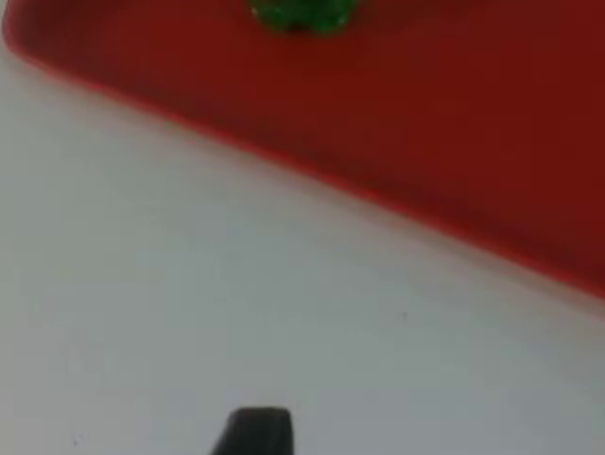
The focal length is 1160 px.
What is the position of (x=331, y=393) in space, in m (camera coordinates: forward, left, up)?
(0.440, -0.011, -0.062)

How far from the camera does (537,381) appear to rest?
438mm

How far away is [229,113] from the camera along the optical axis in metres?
0.52

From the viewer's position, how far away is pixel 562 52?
1.762ft

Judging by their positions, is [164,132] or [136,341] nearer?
[136,341]

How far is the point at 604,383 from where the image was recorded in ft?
1.43

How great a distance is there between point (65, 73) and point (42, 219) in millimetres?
75

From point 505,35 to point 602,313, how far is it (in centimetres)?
15.4

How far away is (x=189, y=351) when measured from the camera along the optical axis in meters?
0.45

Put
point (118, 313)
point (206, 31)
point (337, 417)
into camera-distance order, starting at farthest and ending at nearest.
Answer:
point (206, 31)
point (118, 313)
point (337, 417)

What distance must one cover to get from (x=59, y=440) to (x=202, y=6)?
0.759 feet

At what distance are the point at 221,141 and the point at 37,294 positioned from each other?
10.2 cm

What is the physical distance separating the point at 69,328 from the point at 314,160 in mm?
124

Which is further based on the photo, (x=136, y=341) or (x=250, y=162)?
(x=250, y=162)

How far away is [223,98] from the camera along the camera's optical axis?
1.736ft

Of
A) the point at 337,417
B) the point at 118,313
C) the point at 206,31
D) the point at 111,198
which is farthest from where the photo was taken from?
the point at 206,31

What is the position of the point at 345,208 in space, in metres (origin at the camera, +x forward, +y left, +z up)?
(0.491, -0.018, 0.008)

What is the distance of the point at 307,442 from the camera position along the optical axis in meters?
0.43

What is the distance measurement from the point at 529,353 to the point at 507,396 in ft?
0.07

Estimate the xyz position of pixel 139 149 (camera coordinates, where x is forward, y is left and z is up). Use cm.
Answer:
(51.6, 7.2, 3.5)

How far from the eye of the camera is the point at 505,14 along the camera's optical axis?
1.816ft

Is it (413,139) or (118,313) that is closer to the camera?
(118,313)

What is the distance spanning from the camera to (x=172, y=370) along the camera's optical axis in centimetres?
44.9
